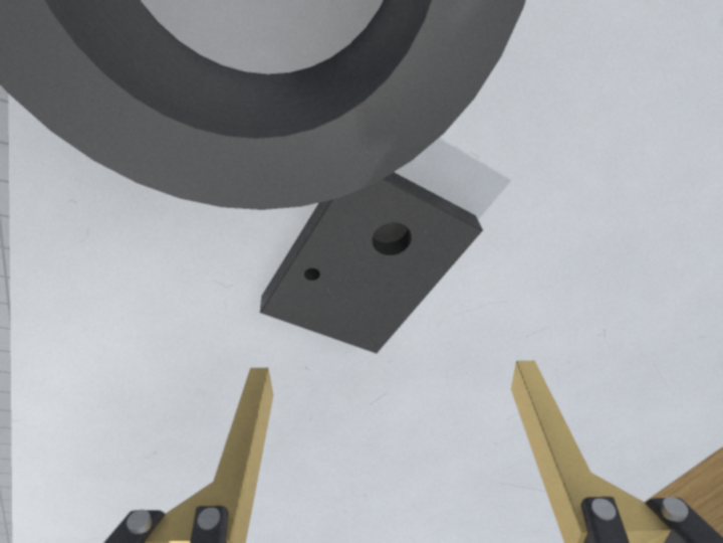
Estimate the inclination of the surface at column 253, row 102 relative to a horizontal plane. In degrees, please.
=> 90
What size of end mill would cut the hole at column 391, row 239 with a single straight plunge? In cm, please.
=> 1.5
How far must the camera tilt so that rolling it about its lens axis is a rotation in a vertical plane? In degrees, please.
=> 51
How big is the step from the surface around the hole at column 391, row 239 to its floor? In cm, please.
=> 0.8
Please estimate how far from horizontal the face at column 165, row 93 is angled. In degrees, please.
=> 90
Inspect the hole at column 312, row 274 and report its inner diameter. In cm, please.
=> 0.6
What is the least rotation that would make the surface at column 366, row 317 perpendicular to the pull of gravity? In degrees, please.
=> 0
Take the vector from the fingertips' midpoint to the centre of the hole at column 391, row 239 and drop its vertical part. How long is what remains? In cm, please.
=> 1.8
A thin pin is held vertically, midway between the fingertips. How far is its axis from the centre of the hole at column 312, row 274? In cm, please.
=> 2.3
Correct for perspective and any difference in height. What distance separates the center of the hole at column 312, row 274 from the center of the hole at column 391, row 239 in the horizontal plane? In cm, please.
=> 3.3
